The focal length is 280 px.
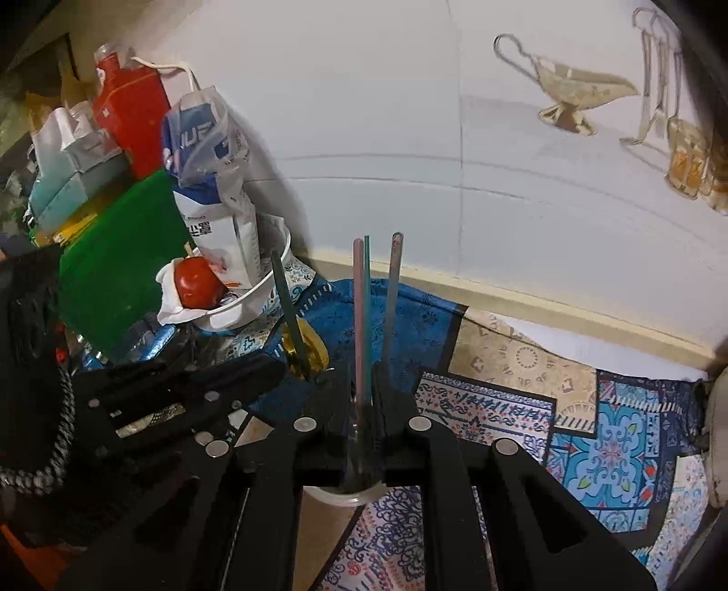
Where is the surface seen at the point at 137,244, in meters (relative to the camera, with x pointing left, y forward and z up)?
(0.329, 0.323, 0.085)

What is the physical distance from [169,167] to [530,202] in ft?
1.165

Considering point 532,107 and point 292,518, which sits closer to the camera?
point 292,518

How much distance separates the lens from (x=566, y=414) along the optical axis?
0.236 meters

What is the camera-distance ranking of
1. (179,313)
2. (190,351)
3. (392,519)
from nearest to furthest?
(392,519) → (179,313) → (190,351)

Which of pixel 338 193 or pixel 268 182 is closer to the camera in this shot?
pixel 338 193

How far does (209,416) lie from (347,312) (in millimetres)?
302

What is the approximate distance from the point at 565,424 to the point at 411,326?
0.783ft

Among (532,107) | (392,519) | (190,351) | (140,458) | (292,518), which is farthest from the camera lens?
(190,351)

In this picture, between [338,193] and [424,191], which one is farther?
[338,193]

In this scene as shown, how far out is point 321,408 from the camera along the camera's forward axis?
8.8 cm

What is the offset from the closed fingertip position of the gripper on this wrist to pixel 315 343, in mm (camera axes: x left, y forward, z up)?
(31, 78, 5)

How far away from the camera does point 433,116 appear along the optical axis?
209 mm

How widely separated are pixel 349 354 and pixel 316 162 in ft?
0.794

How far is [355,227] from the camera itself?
363mm

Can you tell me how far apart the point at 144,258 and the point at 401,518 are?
480 mm

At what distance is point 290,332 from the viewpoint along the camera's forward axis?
0.624 ft

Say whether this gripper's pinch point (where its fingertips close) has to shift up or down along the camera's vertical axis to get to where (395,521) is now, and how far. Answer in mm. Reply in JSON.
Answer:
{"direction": "down", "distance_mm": 180}

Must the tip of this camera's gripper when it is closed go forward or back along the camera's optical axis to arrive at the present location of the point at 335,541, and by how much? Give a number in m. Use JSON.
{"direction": "forward", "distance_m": 0.075}

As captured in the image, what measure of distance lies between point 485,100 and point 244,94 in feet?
0.902

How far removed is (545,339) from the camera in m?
0.286

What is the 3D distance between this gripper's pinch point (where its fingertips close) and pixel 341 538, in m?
0.216

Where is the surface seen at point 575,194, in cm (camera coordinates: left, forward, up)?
(-21.0, 19.2, 10.1)

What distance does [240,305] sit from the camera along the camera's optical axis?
1.011ft

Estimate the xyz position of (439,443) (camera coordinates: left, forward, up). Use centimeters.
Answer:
(-2.4, 6.9, -4.0)

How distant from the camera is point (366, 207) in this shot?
32.9 centimetres

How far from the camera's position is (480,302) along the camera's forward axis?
332 millimetres
